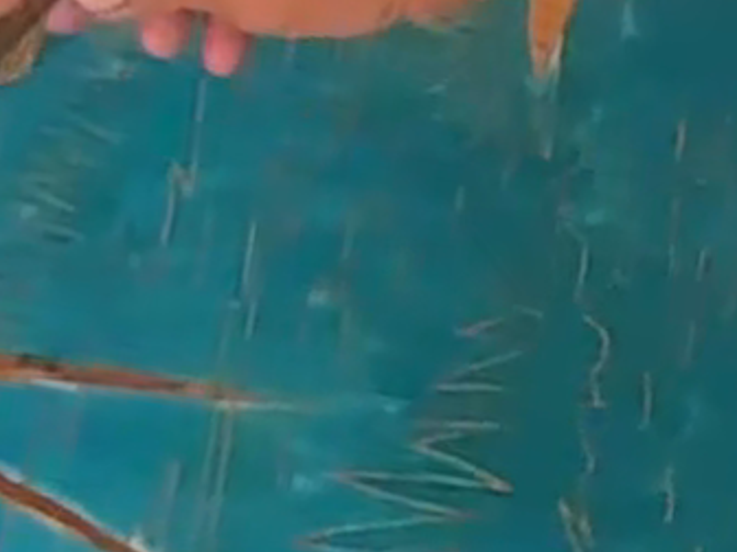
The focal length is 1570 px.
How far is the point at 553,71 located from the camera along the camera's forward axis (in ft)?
1.94

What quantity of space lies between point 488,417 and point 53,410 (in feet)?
0.46

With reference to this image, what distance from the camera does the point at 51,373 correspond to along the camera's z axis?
529 mm

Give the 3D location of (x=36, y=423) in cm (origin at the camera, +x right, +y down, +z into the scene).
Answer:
(-10.3, 4.7, 52.2)

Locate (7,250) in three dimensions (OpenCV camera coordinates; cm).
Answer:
(-11.6, -0.8, 54.5)

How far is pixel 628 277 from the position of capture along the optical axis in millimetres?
558

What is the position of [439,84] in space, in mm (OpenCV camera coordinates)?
(27, -71, 585)

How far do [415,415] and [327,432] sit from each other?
0.03 m

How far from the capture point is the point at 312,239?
558 mm

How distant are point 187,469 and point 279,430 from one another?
0.03m

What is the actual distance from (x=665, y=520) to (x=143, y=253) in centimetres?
19.8

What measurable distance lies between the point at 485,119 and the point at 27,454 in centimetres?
19.7

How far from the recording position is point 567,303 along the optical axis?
55.3cm

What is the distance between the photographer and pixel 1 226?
0.55 m

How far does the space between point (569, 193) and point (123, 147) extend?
156mm

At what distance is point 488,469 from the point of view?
1.734 feet

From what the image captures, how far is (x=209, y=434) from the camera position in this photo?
52.6 cm

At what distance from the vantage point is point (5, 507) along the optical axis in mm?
510
